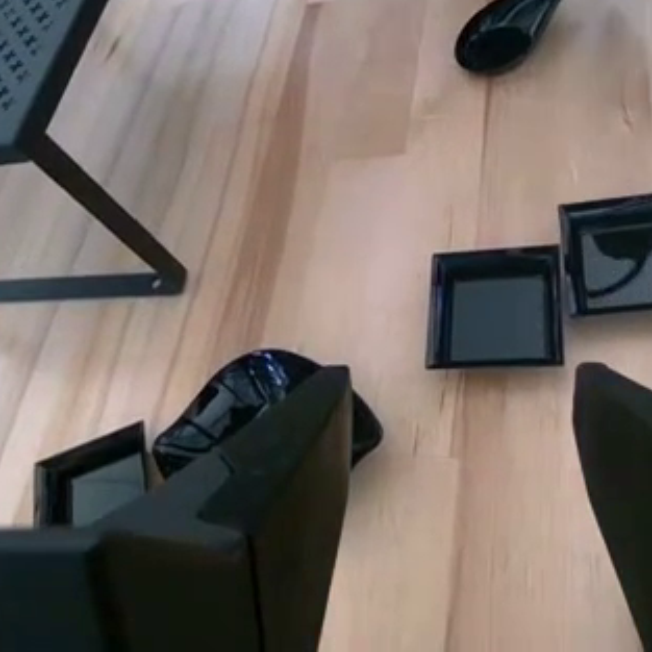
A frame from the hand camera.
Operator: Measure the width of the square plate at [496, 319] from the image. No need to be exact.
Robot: 0.06 m.
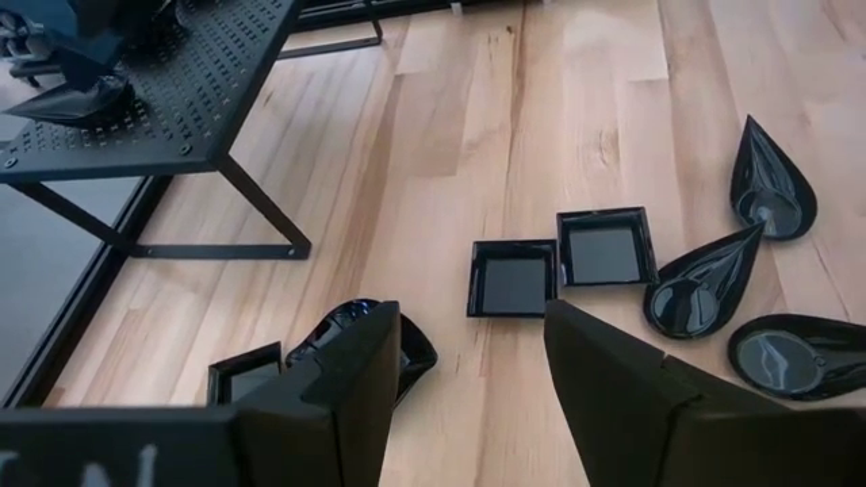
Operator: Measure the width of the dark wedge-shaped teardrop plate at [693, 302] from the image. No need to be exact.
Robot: 0.05 m.
